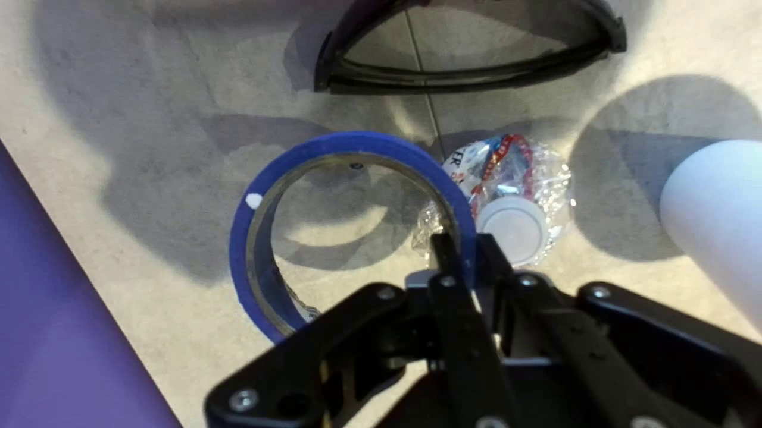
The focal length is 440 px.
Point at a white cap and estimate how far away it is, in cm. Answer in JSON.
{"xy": [513, 229], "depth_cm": 17.7}
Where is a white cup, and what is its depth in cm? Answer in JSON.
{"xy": [714, 203], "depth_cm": 18.1}
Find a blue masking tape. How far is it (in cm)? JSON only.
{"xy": [358, 143], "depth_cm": 15.7}
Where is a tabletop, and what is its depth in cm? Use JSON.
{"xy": [178, 333], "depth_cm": 27.0}
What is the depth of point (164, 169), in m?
0.232
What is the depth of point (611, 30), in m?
0.180
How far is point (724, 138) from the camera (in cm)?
21.0
